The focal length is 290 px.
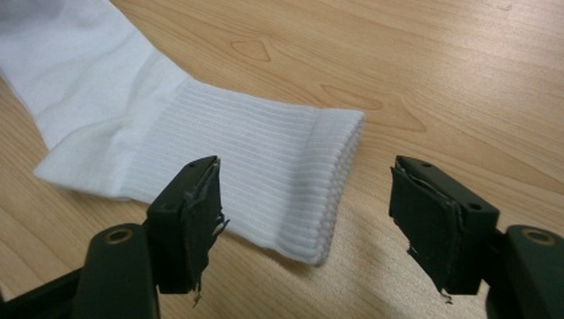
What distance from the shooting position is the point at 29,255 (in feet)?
0.455

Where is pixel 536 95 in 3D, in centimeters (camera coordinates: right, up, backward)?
(14.0, 3.5, -15.8)

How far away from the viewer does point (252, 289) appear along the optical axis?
12.6 centimetres

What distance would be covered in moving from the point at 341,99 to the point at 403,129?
3.8cm

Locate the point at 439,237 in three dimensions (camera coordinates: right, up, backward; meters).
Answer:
(0.041, -0.020, -0.074)

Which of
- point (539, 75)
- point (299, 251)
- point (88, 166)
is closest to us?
point (299, 251)

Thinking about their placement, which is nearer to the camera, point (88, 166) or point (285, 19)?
point (88, 166)

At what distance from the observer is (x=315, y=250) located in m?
0.114

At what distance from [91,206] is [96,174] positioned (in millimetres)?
20

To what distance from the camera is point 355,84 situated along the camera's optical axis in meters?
0.169

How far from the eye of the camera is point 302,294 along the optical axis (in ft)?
0.405

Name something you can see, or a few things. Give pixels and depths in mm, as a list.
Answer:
- ribbed cuff (266, 180): 135 mm

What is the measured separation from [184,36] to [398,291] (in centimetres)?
19.6

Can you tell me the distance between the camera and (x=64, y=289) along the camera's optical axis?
2.40 inches

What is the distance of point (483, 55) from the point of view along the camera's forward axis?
0.172m

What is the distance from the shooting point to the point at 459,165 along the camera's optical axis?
143mm

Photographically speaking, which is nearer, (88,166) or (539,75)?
(88,166)

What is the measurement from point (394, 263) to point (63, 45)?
0.242 meters
